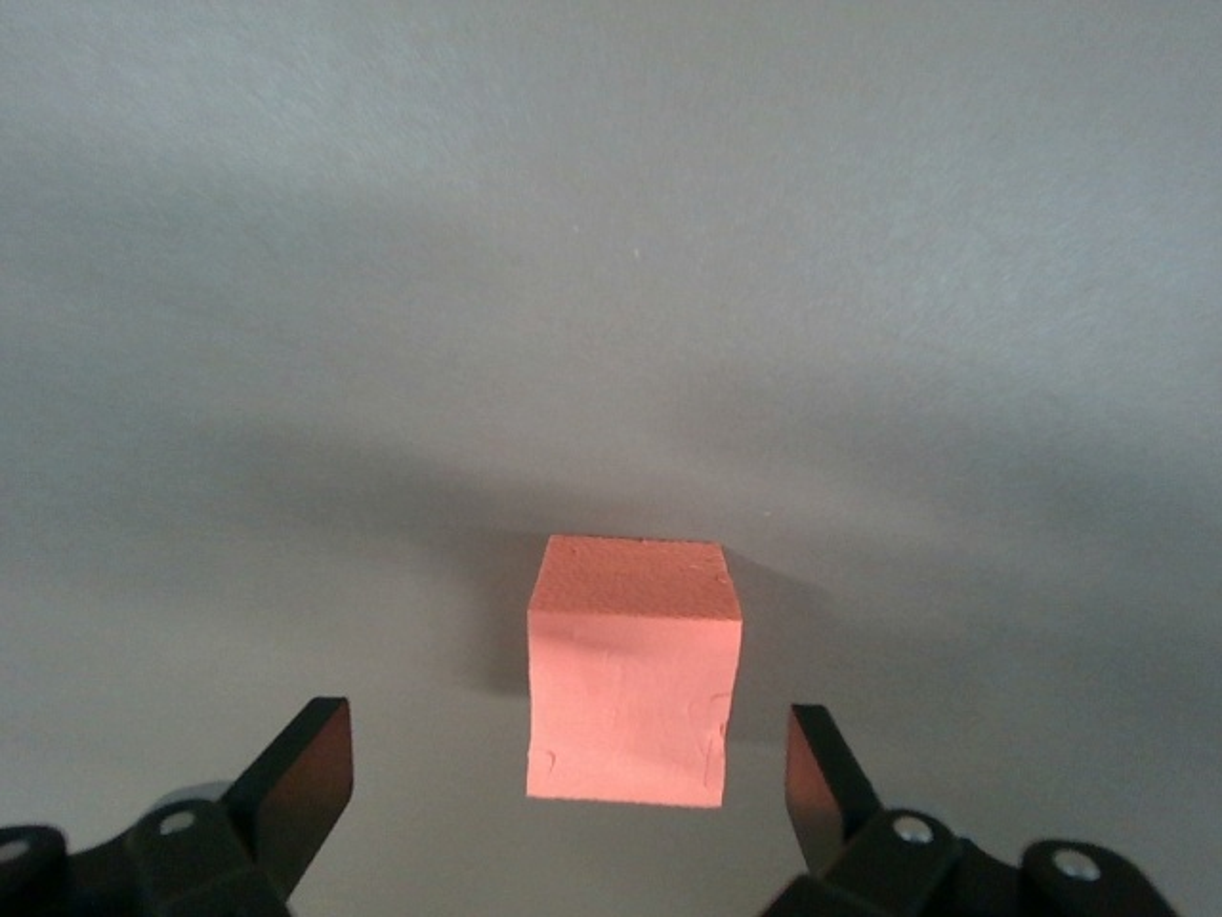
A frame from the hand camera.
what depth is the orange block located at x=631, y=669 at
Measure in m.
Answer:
Approx. 0.209 m.
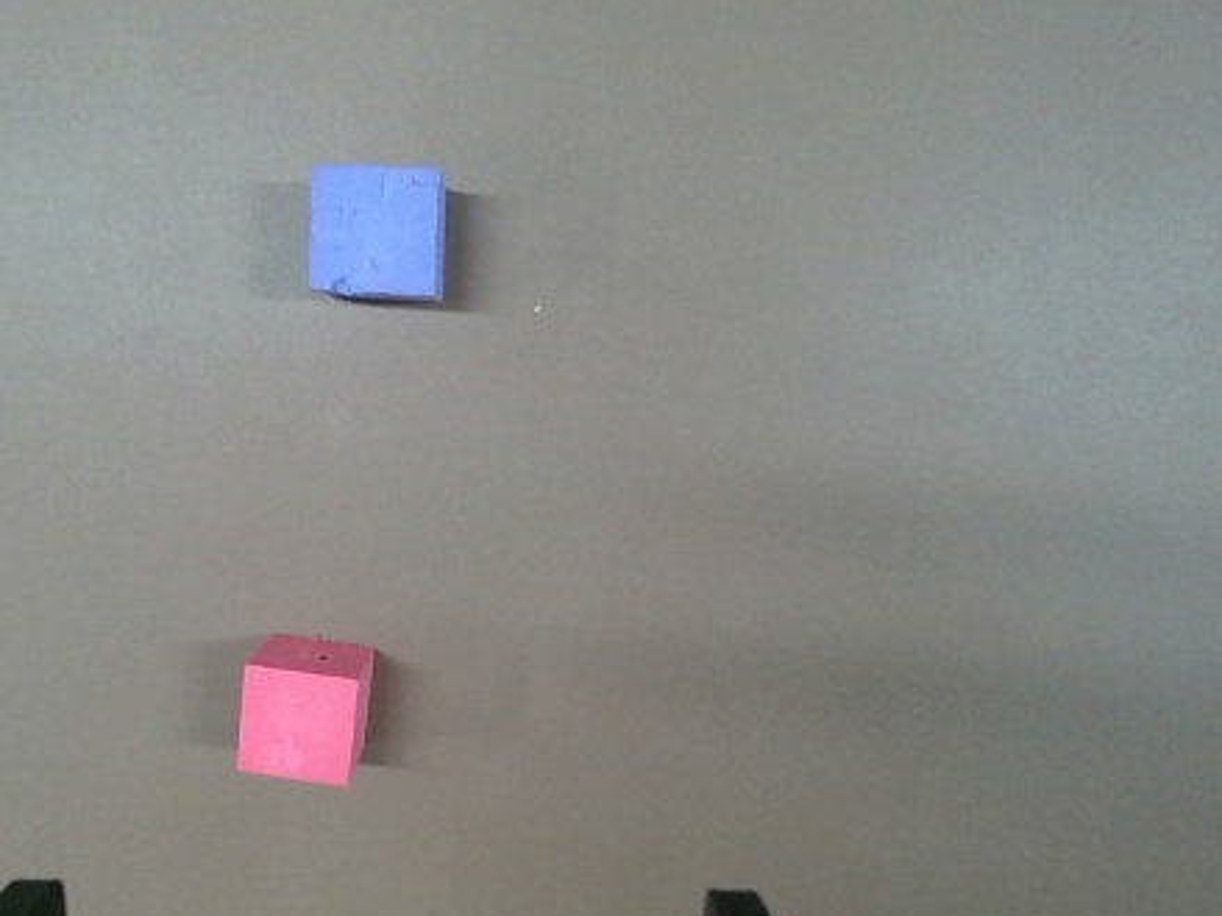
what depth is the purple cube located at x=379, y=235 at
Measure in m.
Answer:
Approx. 0.510 m.
